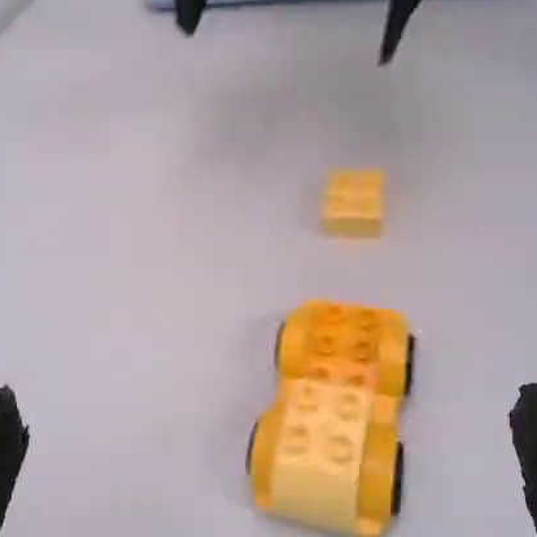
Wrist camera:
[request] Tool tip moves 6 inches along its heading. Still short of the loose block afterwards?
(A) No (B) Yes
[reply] B
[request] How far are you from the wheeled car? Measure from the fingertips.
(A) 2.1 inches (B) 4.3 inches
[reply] B
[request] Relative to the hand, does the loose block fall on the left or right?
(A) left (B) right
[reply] B
